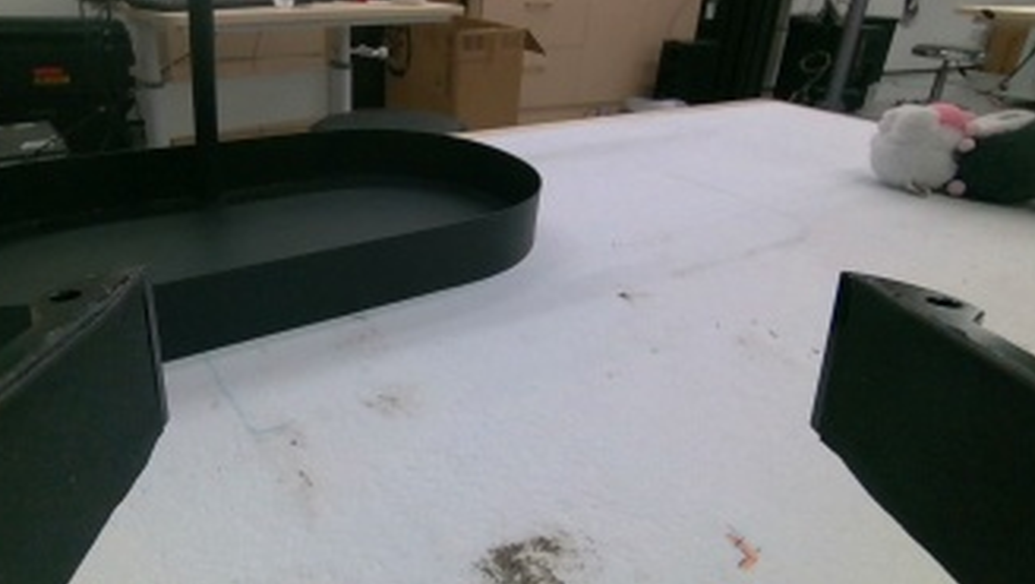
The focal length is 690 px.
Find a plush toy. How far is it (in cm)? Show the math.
Location: (998, 156)
Endpoints: (976, 198), (983, 119)
Size in the image = sqrt((983 - 976)^2 + (198 - 119)^2) = 79 px
Actual size: about 4.9 cm
Distance = focal length * actual size / size in the image = 690 * 4.9 / 79 = 42.8 cm
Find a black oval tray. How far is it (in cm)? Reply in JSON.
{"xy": [339, 222], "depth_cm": 35.9}
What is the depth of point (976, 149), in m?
0.426
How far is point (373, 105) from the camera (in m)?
2.652
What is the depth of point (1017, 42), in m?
3.872
